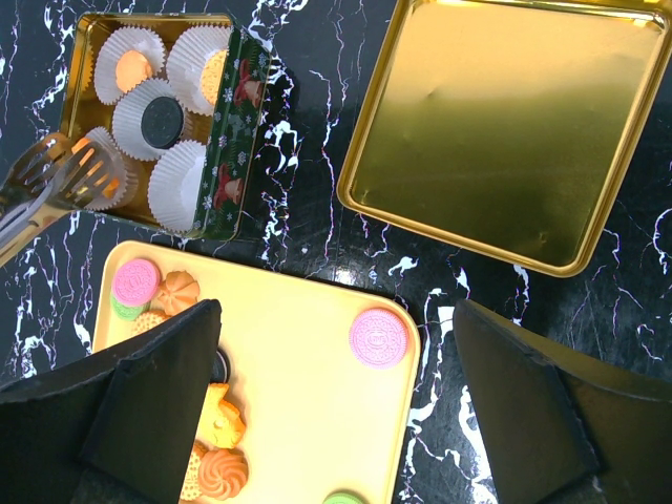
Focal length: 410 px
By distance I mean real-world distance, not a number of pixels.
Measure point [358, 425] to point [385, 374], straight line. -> approximately 46 millimeters
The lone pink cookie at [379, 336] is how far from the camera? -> approximately 298 millimeters
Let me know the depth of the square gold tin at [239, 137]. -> approximately 328 millimeters
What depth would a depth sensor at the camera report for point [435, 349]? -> approximately 293 millimeters
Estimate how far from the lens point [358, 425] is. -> approximately 310 millimeters
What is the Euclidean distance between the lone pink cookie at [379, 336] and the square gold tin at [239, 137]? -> approximately 190 millimeters
